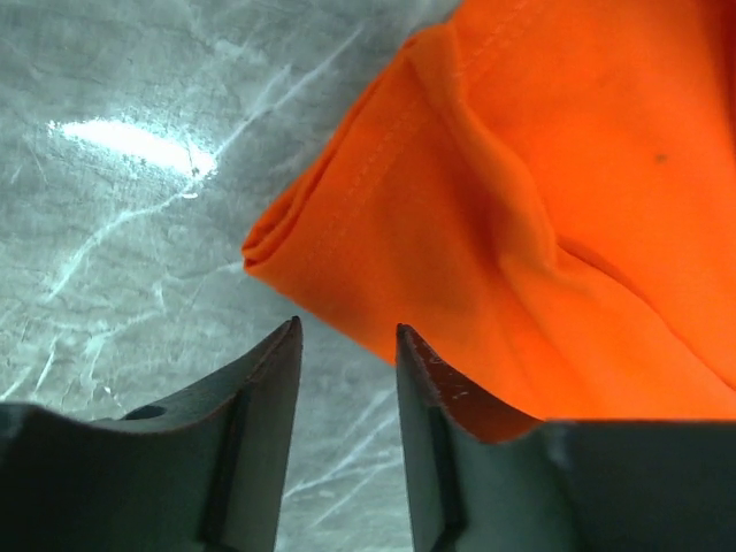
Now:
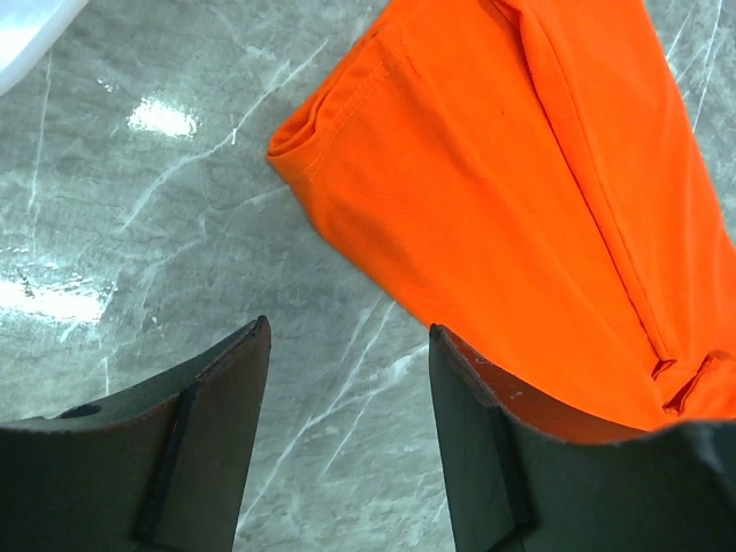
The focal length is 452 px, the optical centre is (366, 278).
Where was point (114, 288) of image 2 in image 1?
[52, 357]
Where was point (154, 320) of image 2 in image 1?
[107, 390]
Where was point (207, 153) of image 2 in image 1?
[159, 207]
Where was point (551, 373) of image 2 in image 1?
hidden
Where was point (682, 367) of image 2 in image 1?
out of view
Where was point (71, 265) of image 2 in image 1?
out of view
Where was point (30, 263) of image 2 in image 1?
out of view
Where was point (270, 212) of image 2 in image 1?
[255, 282]
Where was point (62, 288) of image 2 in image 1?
out of view
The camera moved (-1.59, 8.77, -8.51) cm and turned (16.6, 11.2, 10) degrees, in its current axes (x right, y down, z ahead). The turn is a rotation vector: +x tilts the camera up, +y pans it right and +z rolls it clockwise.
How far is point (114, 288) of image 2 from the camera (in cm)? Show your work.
Same point in image 1: (52, 357)
Lens distortion: small
Without the rotation = (52, 357) rotated by (-16.6, -11.2, -10) degrees = (-122, 620)
Disparity in y = 620 - 288 = 332 px
Pixels from centre = 620 - 278 = 342 px
Depth = (focal length · move down - pixels from centre · move ahead) / disparity = (452 · 8.77 - 342 · (-8.51)) / 332 = (3964.04 - (-2910.42)) / 332 = 6874.46 / 332 = 20.7 cm
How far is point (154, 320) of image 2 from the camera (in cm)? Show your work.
Same point in image 1: (107, 390)
Lens distortion: small
Without the rotation = (107, 390) rotated by (-16.6, -11.2, -10) degrees = (-38, 648)
Disparity in y = 648 - 320 = 328 px
Pixels from centre = 648 - 278 = 370 px
Depth = (focal length · move down - pixels from centre · move ahead) / disparity = (452 · 8.77 - 370 · (-8.51)) / 328 = (3964.04 - (-3148.7)) / 328 = 7112.74 / 328 = 21.7 cm
